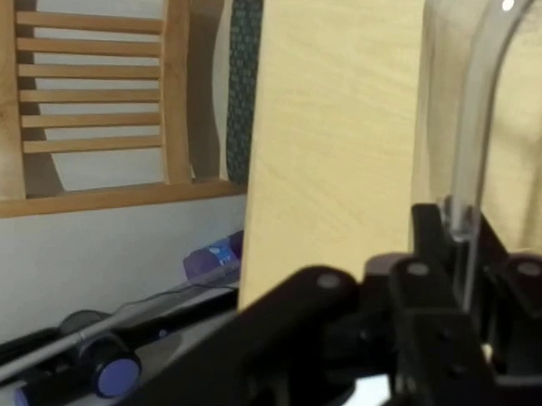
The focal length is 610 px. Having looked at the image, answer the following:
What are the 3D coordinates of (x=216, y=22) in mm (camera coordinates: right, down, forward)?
(-108, -371, 1261)

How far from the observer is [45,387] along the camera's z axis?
1.181m

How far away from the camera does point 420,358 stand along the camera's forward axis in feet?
0.300

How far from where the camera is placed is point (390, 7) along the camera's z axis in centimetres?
48.3

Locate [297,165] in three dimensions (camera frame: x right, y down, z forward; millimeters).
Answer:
(27, -37, 602)

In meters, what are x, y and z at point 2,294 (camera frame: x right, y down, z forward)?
(-0.501, 0.173, 1.223)

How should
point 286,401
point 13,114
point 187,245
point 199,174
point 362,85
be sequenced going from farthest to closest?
point 187,245
point 199,174
point 13,114
point 362,85
point 286,401

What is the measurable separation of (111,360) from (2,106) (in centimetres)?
50.4

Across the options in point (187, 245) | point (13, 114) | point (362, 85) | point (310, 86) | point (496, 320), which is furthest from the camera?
point (187, 245)

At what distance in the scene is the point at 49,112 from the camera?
3.787 feet

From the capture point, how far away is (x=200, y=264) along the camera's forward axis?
1437 mm

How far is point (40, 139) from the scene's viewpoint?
1.158 metres

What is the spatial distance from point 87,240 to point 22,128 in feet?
0.874

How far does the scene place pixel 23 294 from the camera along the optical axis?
1245 mm

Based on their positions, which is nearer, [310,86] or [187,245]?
[310,86]

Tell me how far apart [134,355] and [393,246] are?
858mm

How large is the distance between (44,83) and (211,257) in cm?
52.6

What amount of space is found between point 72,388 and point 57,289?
19.8cm

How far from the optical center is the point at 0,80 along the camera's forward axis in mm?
1083

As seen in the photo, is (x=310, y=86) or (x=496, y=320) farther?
(x=310, y=86)

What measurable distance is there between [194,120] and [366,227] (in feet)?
2.690

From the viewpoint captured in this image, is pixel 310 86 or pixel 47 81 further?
pixel 47 81

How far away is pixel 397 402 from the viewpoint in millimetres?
92
